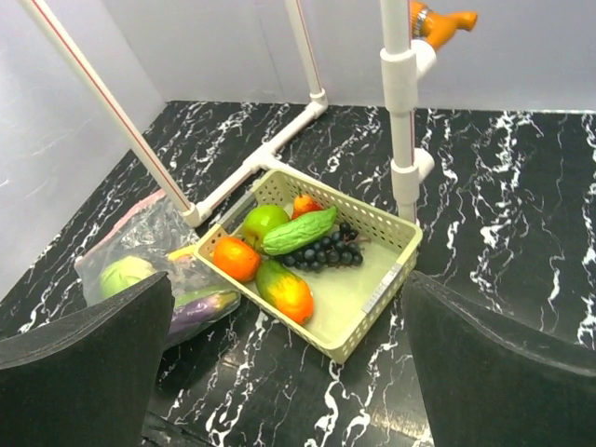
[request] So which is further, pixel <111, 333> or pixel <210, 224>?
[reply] pixel <210, 224>
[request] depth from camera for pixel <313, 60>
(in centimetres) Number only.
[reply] 81.6
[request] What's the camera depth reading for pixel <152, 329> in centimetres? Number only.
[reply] 12.5
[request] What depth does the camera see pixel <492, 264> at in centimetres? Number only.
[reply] 57.9
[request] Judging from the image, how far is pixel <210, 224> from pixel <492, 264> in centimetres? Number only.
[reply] 49.5
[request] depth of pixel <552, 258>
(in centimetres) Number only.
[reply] 56.1
